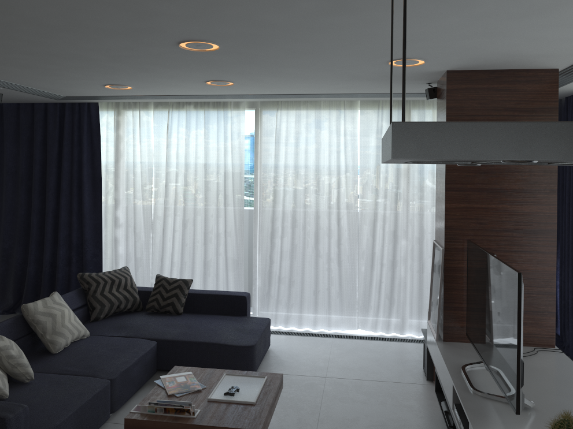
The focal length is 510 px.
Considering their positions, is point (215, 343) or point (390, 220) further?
point (390, 220)

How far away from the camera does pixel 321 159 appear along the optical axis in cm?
564

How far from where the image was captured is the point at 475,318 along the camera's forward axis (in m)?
3.52

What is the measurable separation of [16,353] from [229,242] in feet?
8.87

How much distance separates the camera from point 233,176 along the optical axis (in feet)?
19.1

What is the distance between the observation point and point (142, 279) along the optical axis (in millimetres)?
6132

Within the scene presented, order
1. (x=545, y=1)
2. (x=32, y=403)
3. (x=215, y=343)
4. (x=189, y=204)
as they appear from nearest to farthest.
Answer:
(x=545, y=1) < (x=32, y=403) < (x=215, y=343) < (x=189, y=204)

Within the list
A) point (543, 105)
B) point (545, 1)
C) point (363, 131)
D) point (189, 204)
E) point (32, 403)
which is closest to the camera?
point (545, 1)

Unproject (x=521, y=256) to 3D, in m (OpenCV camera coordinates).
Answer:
(1.73, 0.31, 3.80)

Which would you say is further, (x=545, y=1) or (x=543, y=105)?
(x=543, y=105)

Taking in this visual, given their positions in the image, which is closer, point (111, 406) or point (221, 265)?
point (111, 406)

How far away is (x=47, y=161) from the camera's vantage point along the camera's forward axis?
606 centimetres

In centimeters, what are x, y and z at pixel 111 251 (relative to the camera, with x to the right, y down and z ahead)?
(-210, 44, 619)

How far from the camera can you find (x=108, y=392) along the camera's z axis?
12.0ft

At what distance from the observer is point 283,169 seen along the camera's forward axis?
18.9 ft

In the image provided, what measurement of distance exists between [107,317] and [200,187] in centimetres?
173

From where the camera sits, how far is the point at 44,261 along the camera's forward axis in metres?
6.16

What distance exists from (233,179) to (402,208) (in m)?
1.92

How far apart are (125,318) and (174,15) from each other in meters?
3.37

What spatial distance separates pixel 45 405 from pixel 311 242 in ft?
10.5

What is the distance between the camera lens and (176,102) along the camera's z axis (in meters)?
5.91

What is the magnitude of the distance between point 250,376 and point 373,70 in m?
2.40

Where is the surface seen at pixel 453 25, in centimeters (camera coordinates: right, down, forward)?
(87, -99, 260)
